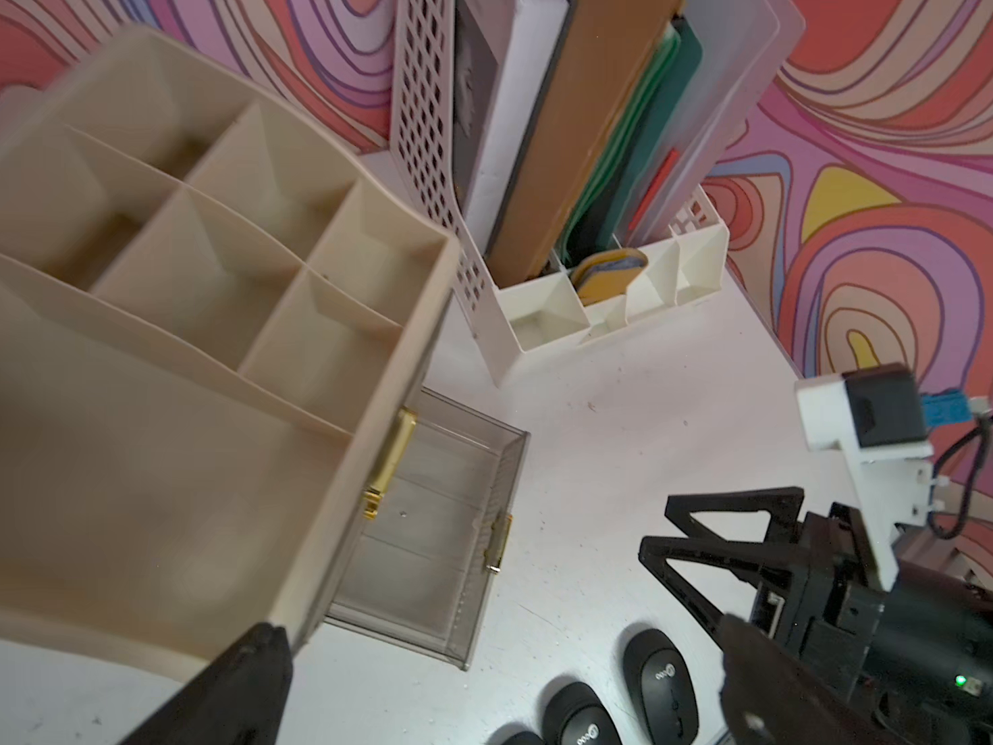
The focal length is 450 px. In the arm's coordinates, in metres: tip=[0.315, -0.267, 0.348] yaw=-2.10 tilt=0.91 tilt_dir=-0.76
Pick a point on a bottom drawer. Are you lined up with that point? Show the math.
Bottom drawer: pixel (431, 544)
Spot straight below the gripper: (386, 611)
Gap right in the picture ≈ 0.036 m
Gap up in the picture ≈ 0.053 m
Picture right, in the arm's axes = (cos(yaw), sin(yaw)) = (cos(-2.10), sin(-2.10)) = (-0.505, -0.863)
Picture up, in the arm's axes = (-sin(yaw), cos(yaw)) = (0.863, -0.505)
Move = gap right · picture right + gap up · picture up = 0.036 · (-0.505, -0.863) + 0.053 · (0.863, -0.505) = (0.028, -0.058) m
Target = tip + move = (0.315, -0.267) + (0.028, -0.058) = (0.343, -0.325) m
Distance to move = √(0.028² + (-0.058)²) = 0.064 m
Lined up (within 0.02 m)? 0.064 ≥ 0.02, so no
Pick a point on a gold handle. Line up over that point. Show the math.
Gold handle: pixel (408, 426)
Spot straight below the gripper: (386, 611)
Gap right in the picture ≈ -0.012 m (measured parallel to the ground, though from here the point appears right of the landing spot)
Gap up in the picture ≈ 0.083 m
Picture right, in the arm's axes = (cos(yaw), sin(yaw)) = (cos(-2.10), sin(-2.10)) = (-0.505, -0.863)
Picture up, in the arm's axes = (-sin(yaw), cos(yaw)) = (0.863, -0.505)
Move = gap right · picture right + gap up · picture up = -0.012 · (-0.505, -0.863) + 0.083 · (0.863, -0.505) = (0.078, -0.032) m
Target = tip + move = (0.315, -0.267) + (0.078, -0.032) = (0.393, -0.299) m
Distance to move = √(0.078² + (-0.032)²) = 0.084 m
Lined up before moving (within 0.02 m)? 0.084 ≥ 0.02, so no
